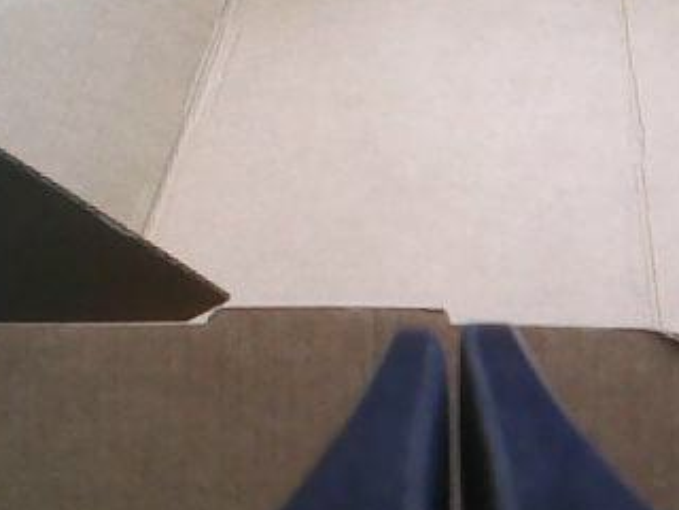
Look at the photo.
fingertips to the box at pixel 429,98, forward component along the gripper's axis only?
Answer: 26.0 cm
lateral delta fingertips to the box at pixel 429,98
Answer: left 0.4 cm
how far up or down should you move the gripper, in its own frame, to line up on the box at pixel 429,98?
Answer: down 5.3 cm
